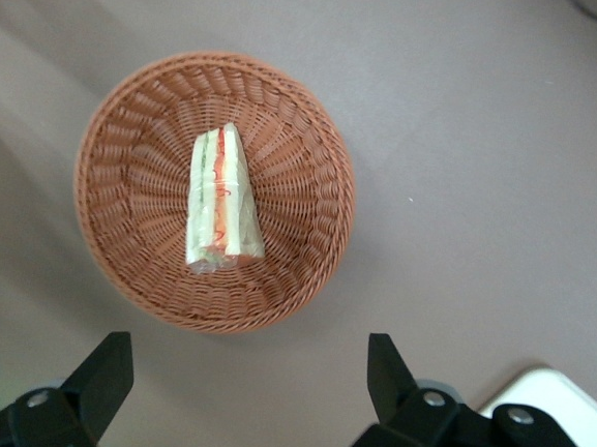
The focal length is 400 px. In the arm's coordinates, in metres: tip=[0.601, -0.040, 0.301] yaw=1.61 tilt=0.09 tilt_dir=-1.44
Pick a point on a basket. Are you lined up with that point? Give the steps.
Basket: at (297, 162)
Where the gripper would land: (295, 212)
Error right in the picture ≈ 0.003 m
Error up in the picture ≈ 0.055 m
Picture right, in the arm's axes = (cos(yaw), sin(yaw)) = (cos(1.61), sin(1.61)) = (-0.039, 0.999)
Picture up, in the arm's axes = (-sin(yaw), cos(yaw)) = (-0.999, -0.039)
Move = error right × picture right + error up × picture up = 0.003 × (-0.039, 0.999) + 0.055 × (-0.999, -0.039) = (-0.055, 0.001) m
Goal = tip + move = (0.601, -0.040) + (-0.055, 0.001) = (0.546, -0.039) m
Length of the move = √((-0.055)² + 0.001²) = 0.055 m
Lined up (within 0.02 m)? 0.055 ≥ 0.02, so no
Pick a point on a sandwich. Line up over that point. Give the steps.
Sandwich: at (219, 200)
Where the gripper would land: (295, 212)
Error right in the picture ≈ -0.064 m
Error up in the picture ≈ 0.027 m
Picture right, in the arm's axes = (cos(yaw), sin(yaw)) = (cos(1.61), sin(1.61)) = (-0.039, 0.999)
Picture up, in the arm's axes = (-sin(yaw), cos(yaw)) = (-0.999, -0.039)
Move = error right × picture right + error up × picture up = -0.064 × (-0.039, 0.999) + 0.027 × (-0.999, -0.039) = (-0.024, -0.065) m
Goal = tip + move = (0.601, -0.040) + (-0.024, -0.065) = (0.577, -0.105) m
Length of the move = √((-0.024)² + (-0.065)²) = 0.069 m
Already lined up (within 0.02 m)? 0.069 ≥ 0.02, so no
